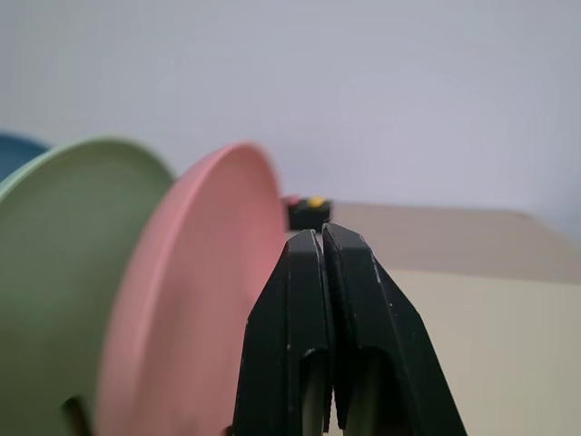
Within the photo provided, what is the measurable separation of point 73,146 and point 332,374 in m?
0.14

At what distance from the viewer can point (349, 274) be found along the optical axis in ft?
0.23

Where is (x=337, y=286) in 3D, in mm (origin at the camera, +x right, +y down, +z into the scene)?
(10, 14, 70)

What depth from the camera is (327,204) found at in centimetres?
56.5

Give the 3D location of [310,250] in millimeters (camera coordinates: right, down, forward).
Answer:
(5, 7, 77)

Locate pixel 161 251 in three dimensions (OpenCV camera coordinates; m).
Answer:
(-0.035, 0.010, 0.101)

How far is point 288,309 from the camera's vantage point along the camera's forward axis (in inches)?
2.50

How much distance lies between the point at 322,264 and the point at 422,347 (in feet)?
0.09

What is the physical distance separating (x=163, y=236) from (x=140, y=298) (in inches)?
0.75

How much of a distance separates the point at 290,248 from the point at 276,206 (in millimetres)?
171

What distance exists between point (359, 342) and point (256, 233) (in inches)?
6.81

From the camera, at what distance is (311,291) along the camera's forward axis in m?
0.07

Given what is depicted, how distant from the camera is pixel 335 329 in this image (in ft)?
0.22

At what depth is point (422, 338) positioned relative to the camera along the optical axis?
0.06 m

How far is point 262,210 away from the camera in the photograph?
231 mm

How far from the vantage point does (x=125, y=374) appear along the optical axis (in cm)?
8.6

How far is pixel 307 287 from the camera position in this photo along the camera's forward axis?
0.221ft
